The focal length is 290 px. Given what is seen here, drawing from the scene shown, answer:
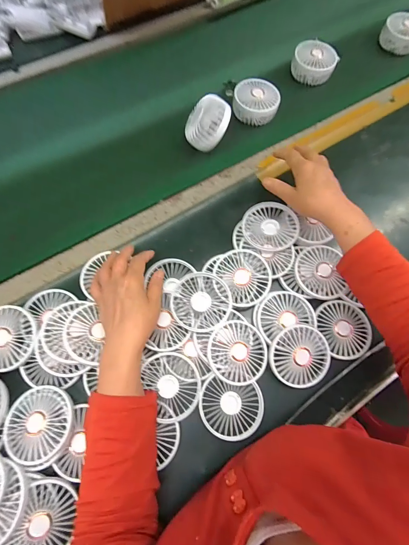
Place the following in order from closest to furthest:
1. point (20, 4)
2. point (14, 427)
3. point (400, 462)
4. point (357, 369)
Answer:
point (400, 462) < point (14, 427) < point (357, 369) < point (20, 4)

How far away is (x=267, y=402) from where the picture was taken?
16.09 inches

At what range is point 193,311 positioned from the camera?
426 mm

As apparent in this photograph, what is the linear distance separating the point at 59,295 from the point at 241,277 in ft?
0.92

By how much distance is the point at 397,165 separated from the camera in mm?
573

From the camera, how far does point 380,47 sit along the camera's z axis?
0.69 meters

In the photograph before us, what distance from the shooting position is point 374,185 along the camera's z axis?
0.56 m

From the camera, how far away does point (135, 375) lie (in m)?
0.35

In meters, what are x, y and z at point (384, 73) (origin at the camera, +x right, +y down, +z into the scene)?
(0.418, -0.463, 0.674)

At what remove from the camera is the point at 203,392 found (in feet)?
1.33

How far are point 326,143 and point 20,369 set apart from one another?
64.6 centimetres

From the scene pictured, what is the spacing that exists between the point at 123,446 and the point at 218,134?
482 millimetres

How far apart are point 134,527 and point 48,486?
13.0cm

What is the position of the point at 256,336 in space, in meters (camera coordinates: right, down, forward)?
(0.078, 0.096, 0.434)

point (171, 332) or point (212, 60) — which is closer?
point (171, 332)

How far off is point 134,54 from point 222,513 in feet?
2.79

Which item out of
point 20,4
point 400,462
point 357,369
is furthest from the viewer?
point 20,4

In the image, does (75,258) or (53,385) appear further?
(75,258)

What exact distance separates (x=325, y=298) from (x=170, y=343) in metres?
0.25

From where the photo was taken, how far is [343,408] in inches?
16.53

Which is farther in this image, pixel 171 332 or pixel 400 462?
pixel 171 332

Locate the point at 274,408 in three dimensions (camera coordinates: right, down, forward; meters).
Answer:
(0.098, 0.192, 0.408)

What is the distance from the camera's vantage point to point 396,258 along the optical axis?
36.0 centimetres
